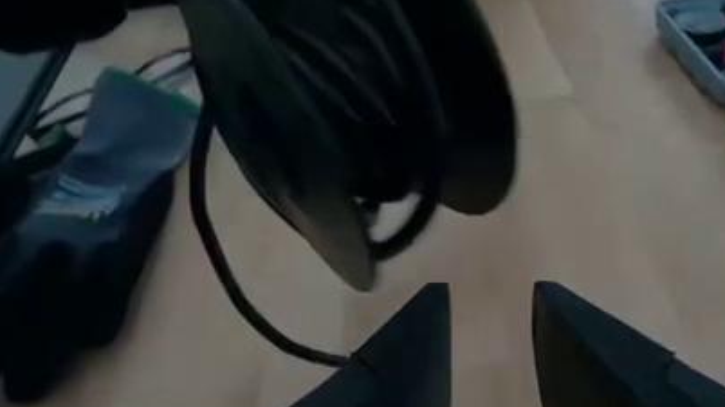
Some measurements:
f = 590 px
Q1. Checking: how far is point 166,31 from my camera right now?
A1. That's 22.1 in.

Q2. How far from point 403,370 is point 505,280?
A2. My estimate is 10.1 in.

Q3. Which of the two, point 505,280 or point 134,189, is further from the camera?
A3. Point 134,189, by depth.

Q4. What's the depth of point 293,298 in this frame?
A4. Close to 13.1 in.

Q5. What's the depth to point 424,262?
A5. I'd say 13.1 in.

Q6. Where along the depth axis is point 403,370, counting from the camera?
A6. Close to 2.7 in.

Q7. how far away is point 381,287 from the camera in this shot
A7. It's roughly 12.8 in from the lens.

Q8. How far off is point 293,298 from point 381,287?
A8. approx 1.9 in

